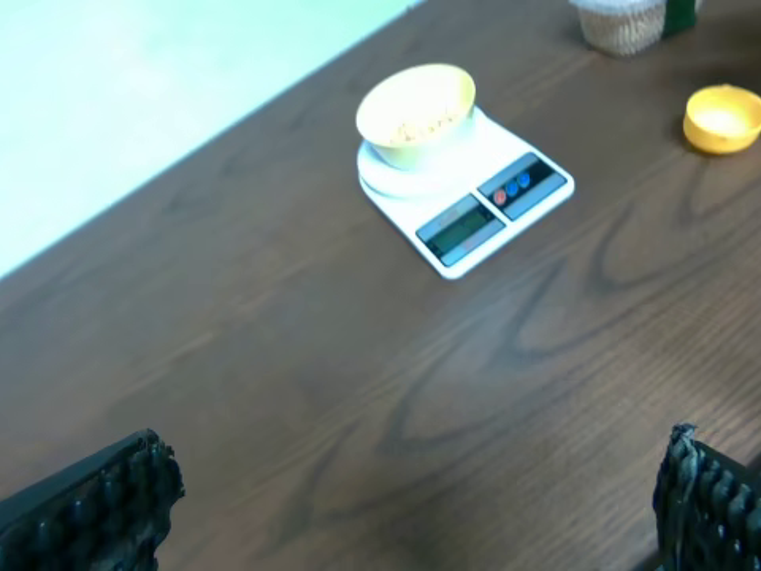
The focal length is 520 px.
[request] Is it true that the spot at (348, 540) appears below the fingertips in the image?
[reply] yes
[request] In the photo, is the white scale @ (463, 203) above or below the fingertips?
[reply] above
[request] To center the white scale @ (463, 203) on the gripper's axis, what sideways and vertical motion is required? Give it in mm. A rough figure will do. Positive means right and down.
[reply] +41, +73
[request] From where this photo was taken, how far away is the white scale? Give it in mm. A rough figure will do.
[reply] 488
